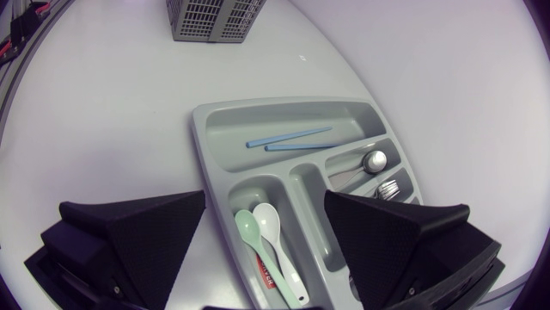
depth of the white spoon located at column 273, row 227 - 19 cm
closer: the green spoon located at column 250, row 234 or pixel column 179, row 242 - pixel column 179, row 242
spatial distance the green spoon located at column 250, row 234 to the white spoon located at column 273, row 227 - 3 cm
